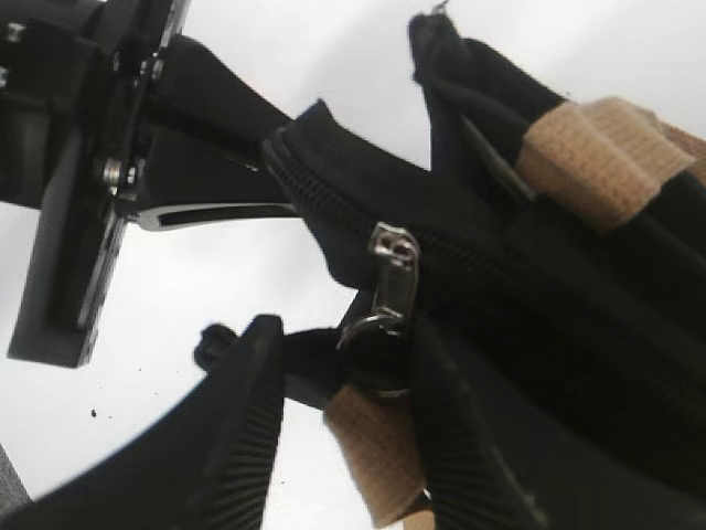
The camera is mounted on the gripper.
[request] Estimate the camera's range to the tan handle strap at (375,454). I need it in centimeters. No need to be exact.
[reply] About 11 centimeters from the camera.
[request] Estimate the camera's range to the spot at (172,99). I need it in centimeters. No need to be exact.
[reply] About 16 centimeters from the camera.
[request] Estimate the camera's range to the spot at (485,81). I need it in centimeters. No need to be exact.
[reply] About 14 centimeters from the camera.
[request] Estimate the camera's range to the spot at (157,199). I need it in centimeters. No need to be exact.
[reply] About 16 centimeters from the camera.
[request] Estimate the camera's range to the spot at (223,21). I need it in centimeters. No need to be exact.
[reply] About 36 centimeters from the camera.
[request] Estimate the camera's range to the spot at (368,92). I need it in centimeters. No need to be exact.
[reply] About 33 centimeters from the camera.
